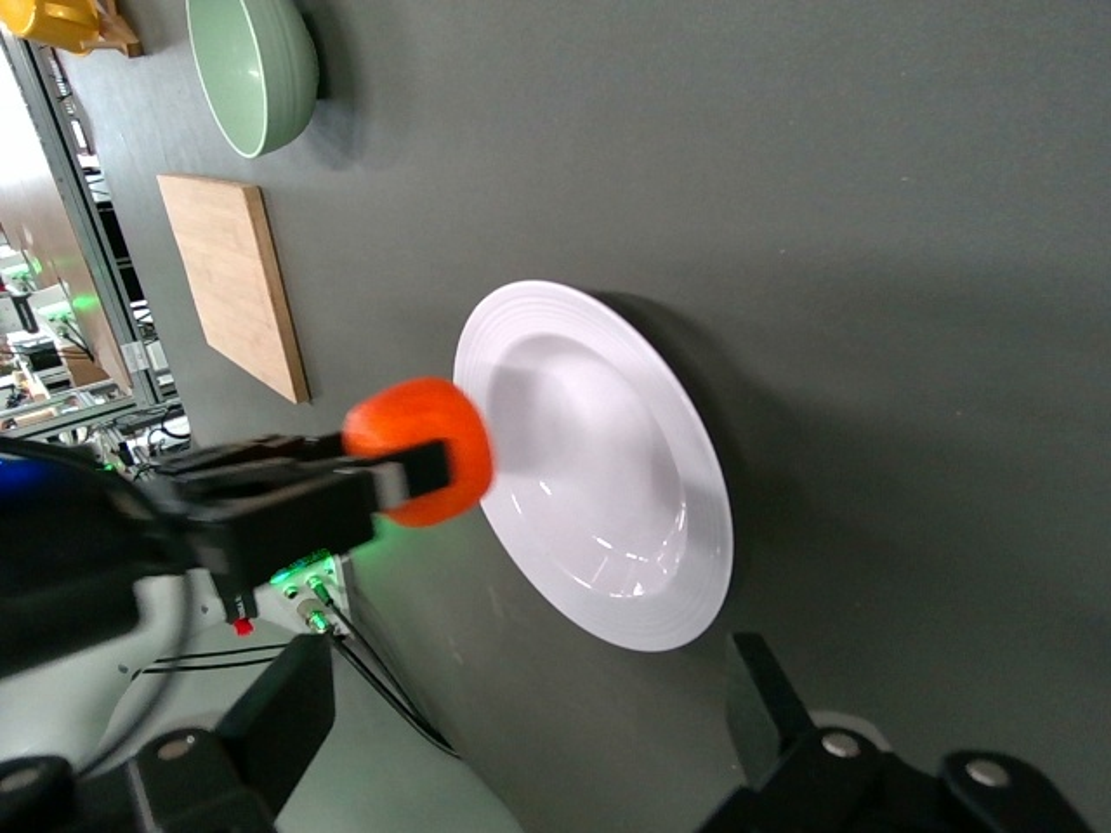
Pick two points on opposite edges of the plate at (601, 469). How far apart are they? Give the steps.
Physical span ≈ 21.2 cm
Edge pixels: (503, 286), (682, 645)
Span in the image = sqrt((682 - 503)^2 + (645 - 286)^2) = 401 px
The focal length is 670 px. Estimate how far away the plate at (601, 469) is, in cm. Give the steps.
Distance from the camera = focal length * physical span / span in the image = 670 * 21.2 / 401 = 35.4 cm
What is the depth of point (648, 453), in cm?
35.7
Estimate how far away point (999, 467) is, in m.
0.238
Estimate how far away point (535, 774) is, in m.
0.644
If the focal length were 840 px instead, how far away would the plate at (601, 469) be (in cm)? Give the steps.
Distance from the camera = focal length * physical span / span in the image = 840 * 21.2 / 401 = 44.4 cm
